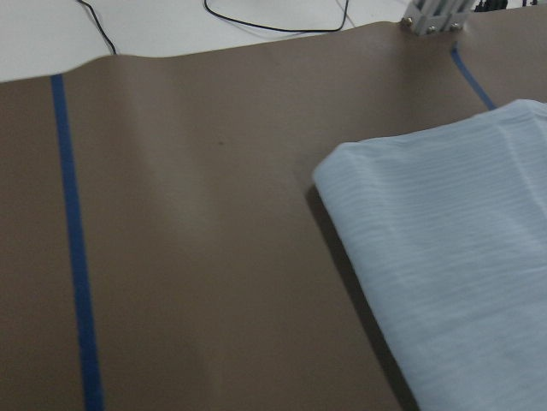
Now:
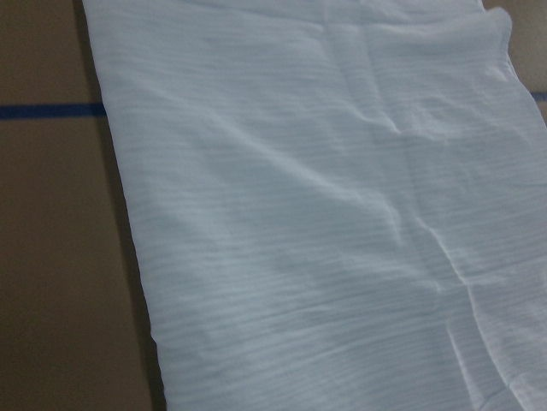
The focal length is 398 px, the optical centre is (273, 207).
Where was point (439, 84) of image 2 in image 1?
out of view
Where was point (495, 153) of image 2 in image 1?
out of view
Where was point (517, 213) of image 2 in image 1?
out of view
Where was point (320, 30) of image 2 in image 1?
out of view
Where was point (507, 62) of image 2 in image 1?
out of view
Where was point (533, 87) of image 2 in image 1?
out of view
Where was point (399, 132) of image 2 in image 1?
out of view
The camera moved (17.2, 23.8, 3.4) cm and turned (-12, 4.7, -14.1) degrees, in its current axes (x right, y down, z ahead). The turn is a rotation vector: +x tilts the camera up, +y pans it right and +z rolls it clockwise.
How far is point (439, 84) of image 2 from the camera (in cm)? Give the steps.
Same point in image 1: out of view, so can't triangulate
Estimated depth ≈ 31.6 cm
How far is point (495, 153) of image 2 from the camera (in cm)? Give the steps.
Same point in image 1: out of view, so can't triangulate
Estimated depth ≈ 31.5 cm
